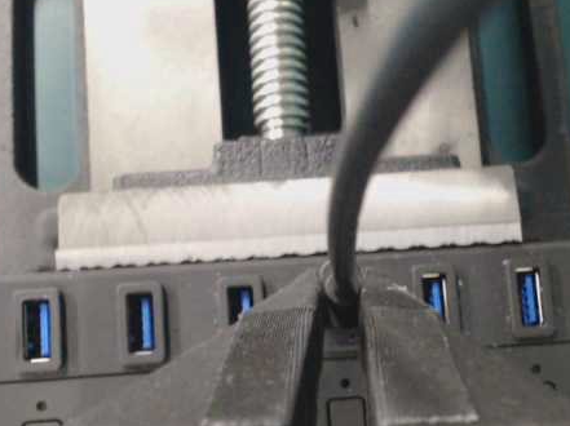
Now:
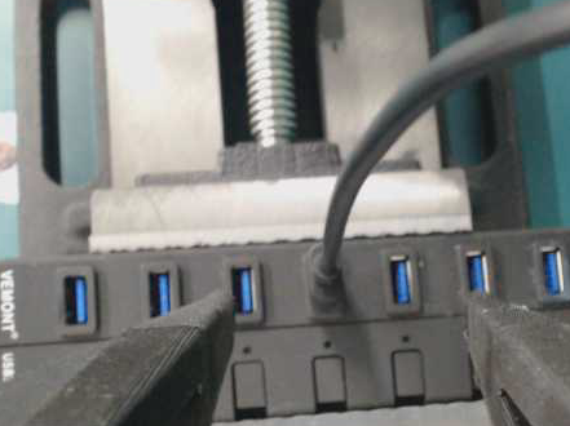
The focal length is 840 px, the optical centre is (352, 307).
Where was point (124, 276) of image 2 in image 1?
[97, 300]
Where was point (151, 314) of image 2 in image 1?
[131, 344]
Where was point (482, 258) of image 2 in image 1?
[535, 276]
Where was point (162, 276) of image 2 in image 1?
[144, 299]
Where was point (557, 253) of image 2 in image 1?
out of view
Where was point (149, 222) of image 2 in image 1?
[128, 233]
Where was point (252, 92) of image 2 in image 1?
[257, 74]
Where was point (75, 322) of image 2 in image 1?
[37, 356]
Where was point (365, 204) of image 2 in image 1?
[390, 209]
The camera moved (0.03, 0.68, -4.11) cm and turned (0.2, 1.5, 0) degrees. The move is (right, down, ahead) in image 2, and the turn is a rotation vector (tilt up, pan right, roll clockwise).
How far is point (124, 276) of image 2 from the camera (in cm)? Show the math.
Match in image 1: (97, 300)
Lens distortion: small
With the camera's turn undone = (97, 300) rotated by (-0.2, -1.5, 0) degrees = (73, 303)
Shift in x = 73 - 124 = -51 px
Pixels from centre = 73 - 352 = -279 px
Depth = (focal length * move right - pixels from centre * move ahead) / shift = (840 * 0.03 - (-279) * (-4.11)) / (-51) = (25.2 - 1146.69) / (-51) = -1121.49 / (-51) = 22.0 cm
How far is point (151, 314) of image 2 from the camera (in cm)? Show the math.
Match in image 1: (131, 344)
Lens distortion: small
With the camera's turn undone = (131, 344) rotated by (-0.2, -1.5, 0) degrees = (107, 347)
Shift in x = 107 - 151 = -44 px
Pixels from centre = 107 - 352 = -245 px
Depth = (focal length * move right - pixels from centre * move ahead) / shift = (840 * 0.03 - (-245) * (-4.11)) / (-44) = (25.2 - 1006.95) / (-44) = -981.75 / (-44) = 22.3 cm
